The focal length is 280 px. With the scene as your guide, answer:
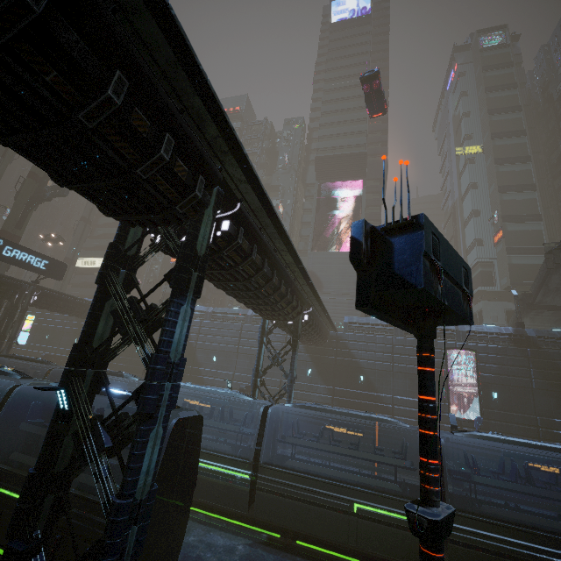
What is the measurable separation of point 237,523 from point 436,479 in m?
14.5

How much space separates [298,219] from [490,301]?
41.6 metres

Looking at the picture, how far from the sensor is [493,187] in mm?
50438

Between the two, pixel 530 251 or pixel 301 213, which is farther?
pixel 301 213

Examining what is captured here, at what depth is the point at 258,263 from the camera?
1148 centimetres

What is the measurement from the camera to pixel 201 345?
120 ft

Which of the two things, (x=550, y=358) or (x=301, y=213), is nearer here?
(x=550, y=358)

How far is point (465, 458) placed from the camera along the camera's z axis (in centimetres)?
1343

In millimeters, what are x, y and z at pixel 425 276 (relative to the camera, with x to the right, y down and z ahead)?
(2131, -58, 4121)

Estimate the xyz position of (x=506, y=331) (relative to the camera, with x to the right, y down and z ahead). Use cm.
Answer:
(2286, 519, 2841)

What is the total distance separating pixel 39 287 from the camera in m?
30.7

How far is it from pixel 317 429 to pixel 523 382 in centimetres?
2006

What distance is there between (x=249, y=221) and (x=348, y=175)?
4720 centimetres

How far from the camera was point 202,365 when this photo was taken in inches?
1406

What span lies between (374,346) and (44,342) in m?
49.6

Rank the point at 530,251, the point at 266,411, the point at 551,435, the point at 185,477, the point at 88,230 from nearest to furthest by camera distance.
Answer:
the point at 185,477, the point at 266,411, the point at 551,435, the point at 530,251, the point at 88,230

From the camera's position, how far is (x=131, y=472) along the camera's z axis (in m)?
6.07

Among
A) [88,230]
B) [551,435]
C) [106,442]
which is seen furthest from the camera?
[88,230]

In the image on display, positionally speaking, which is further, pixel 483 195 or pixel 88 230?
pixel 88 230

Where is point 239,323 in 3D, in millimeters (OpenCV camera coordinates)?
(-5245, 5583, 36094)

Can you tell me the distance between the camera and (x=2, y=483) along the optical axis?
1004cm

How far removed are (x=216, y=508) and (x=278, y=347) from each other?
64.2ft

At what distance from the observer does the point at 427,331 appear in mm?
4879
